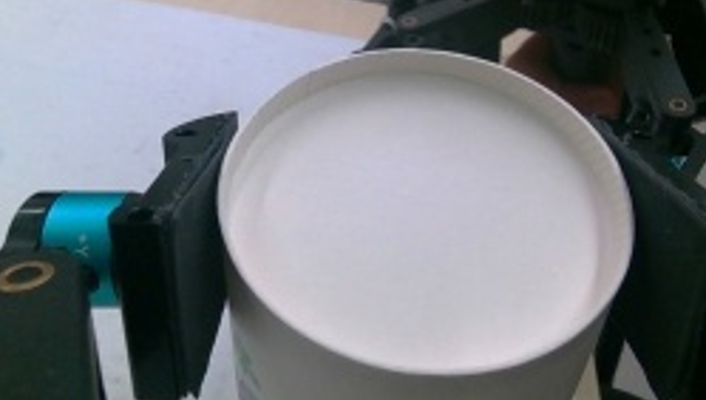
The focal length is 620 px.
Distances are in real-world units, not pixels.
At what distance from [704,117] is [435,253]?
0.491ft

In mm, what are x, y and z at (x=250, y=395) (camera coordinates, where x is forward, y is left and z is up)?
(94, 15, -29)

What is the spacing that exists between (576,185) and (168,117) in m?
0.326

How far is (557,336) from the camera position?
0.079 meters

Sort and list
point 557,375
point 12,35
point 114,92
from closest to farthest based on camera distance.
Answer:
1. point 557,375
2. point 114,92
3. point 12,35

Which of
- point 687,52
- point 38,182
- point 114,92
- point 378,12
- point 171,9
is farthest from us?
point 378,12

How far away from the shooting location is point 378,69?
0.343ft

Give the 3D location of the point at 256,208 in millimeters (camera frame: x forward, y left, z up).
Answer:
(89, 14, -1)

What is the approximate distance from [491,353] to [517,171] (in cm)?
2.9

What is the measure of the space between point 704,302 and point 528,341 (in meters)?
0.022

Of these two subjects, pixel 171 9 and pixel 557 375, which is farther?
pixel 171 9

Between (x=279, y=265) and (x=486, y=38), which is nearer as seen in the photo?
(x=279, y=265)

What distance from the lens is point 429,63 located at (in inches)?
4.09

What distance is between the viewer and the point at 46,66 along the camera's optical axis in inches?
15.95

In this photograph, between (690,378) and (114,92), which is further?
(114,92)

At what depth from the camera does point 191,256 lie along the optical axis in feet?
0.272

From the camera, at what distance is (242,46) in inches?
17.85

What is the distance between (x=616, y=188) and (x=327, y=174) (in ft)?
0.138

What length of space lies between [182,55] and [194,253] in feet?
1.260

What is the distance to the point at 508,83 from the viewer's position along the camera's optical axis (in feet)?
0.335

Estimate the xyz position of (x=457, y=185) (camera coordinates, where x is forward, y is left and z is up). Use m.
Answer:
(0.092, -0.016, 0.002)

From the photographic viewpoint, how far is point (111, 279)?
0.082 meters

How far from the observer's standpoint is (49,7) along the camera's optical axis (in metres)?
0.470
